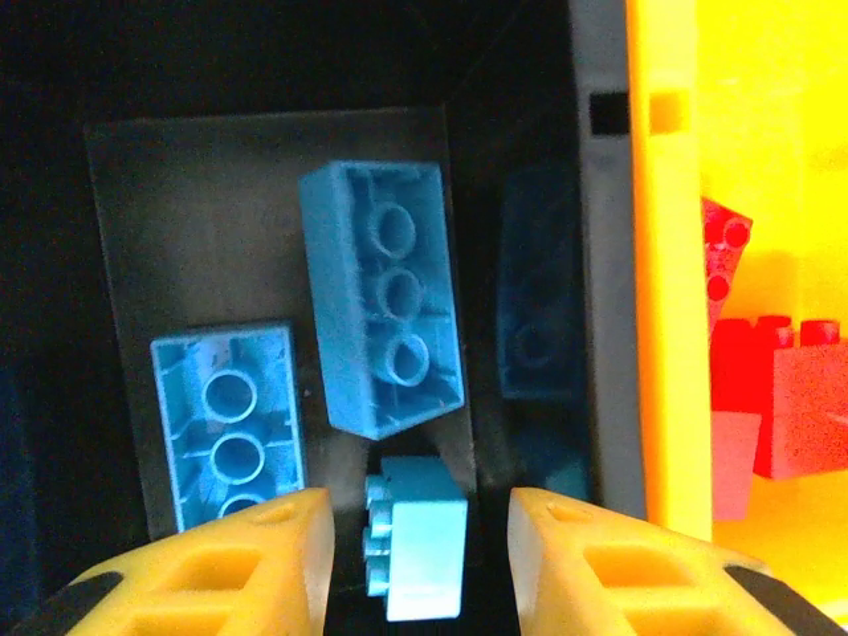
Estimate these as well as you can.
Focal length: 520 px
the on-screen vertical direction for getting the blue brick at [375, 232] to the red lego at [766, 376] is down
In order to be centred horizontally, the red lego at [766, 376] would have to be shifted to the left.
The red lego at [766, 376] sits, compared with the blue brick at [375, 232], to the right in the photo.
